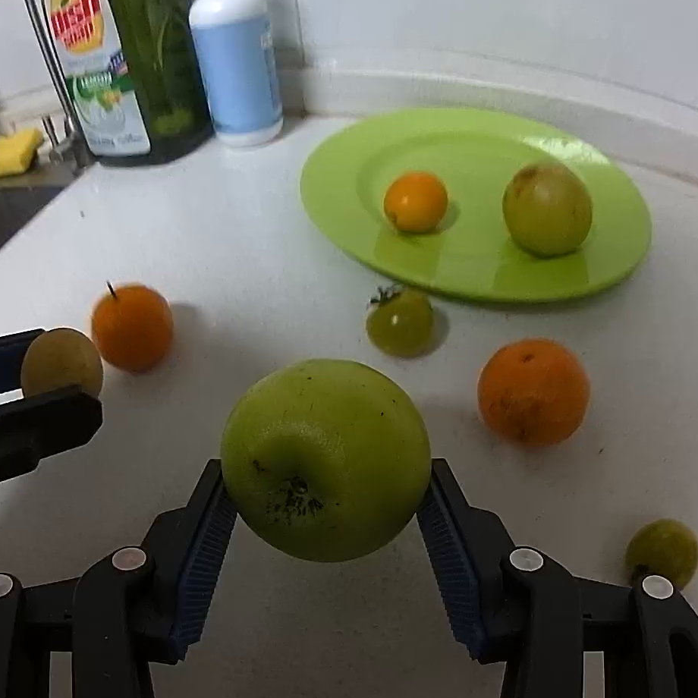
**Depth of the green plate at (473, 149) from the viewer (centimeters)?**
about 31.1 cm

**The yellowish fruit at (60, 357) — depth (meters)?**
about 0.116 m

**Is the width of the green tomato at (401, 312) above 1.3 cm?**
yes

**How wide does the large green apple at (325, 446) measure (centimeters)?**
about 4.6 cm

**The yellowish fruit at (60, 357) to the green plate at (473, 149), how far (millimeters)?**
about 305 mm

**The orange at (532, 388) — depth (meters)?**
about 0.147 m

